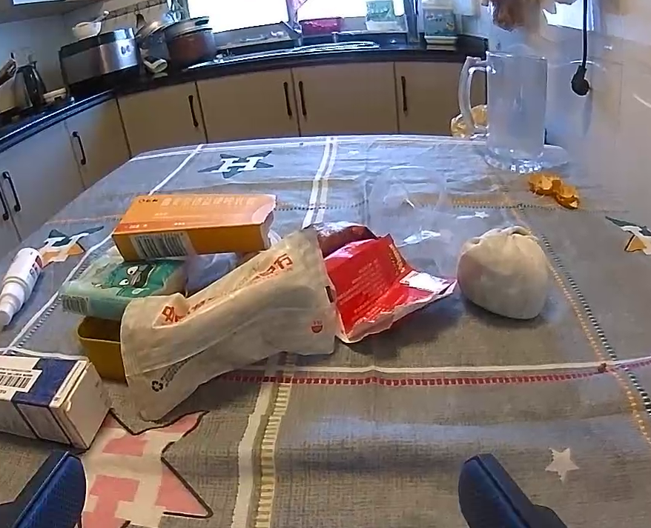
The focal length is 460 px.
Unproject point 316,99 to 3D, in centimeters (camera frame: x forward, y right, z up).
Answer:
(162.2, -2.3, 61.6)

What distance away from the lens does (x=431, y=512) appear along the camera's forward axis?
169 mm

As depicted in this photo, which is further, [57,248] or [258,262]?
[57,248]

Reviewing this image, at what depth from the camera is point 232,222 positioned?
271 mm

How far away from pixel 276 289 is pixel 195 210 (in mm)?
89

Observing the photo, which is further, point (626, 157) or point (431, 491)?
point (626, 157)

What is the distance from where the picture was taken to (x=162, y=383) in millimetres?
221

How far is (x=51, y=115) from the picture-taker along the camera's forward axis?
1250 millimetres

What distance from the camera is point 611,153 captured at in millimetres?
670

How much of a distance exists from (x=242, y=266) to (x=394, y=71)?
1.50 meters

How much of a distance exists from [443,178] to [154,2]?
82.84 inches

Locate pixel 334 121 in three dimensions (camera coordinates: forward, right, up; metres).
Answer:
(1.654, 0.043, 0.539)

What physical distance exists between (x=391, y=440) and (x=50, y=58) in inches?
97.99

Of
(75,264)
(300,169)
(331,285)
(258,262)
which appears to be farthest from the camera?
(300,169)

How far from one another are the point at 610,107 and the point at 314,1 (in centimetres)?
172.5

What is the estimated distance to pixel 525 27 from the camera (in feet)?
3.34

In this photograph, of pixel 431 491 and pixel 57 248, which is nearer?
pixel 431 491

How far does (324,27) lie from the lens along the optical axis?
1913 mm

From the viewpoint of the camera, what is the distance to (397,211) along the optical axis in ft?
1.45

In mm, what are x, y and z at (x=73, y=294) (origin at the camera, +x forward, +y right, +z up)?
(258, -160, -16)

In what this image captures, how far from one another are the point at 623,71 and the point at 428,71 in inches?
40.02

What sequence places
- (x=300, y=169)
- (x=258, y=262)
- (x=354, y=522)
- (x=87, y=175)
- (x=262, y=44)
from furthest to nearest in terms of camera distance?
(x=262, y=44) → (x=87, y=175) → (x=300, y=169) → (x=258, y=262) → (x=354, y=522)

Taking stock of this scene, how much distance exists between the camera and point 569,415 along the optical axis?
0.679 ft
